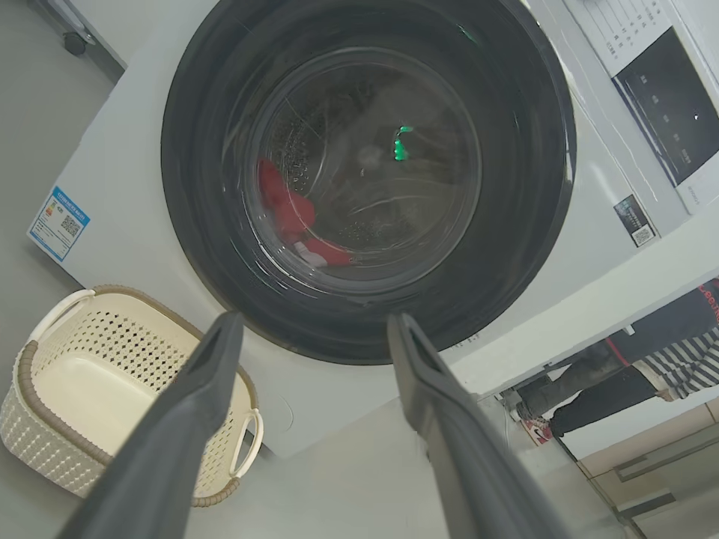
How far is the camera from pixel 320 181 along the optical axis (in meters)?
0.541

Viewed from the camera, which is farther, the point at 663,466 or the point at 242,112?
the point at 663,466

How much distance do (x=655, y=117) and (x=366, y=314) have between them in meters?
0.394

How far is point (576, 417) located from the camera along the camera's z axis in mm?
2494

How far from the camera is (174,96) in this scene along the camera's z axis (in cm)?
41.8

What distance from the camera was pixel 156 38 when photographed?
41.9 cm

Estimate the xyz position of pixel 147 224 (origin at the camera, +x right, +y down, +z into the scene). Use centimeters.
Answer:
(-30.0, -6.5, 49.7)

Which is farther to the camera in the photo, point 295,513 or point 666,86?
point 295,513

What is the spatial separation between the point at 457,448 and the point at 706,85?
55.7 cm

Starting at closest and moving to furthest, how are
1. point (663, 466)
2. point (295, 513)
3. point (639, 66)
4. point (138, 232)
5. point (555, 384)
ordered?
1. point (639, 66)
2. point (138, 232)
3. point (295, 513)
4. point (555, 384)
5. point (663, 466)

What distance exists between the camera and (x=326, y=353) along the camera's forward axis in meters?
0.506

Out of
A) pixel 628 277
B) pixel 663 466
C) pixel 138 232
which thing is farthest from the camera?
pixel 663 466

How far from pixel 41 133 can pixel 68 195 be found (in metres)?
0.381

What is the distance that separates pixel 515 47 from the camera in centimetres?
38.0

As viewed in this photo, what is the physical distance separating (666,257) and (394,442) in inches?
35.81

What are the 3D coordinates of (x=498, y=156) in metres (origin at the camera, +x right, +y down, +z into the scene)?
(0.156, -0.127, 0.435)

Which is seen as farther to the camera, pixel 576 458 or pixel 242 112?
pixel 576 458

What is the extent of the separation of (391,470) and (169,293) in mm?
792

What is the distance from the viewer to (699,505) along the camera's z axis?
3431 mm

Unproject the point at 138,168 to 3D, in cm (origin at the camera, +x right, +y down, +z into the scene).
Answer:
(-29.7, -13.8, 47.1)

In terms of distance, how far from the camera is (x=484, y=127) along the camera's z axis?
43.6cm

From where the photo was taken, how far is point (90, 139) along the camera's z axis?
1.523 ft

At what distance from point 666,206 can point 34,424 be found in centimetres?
71.8
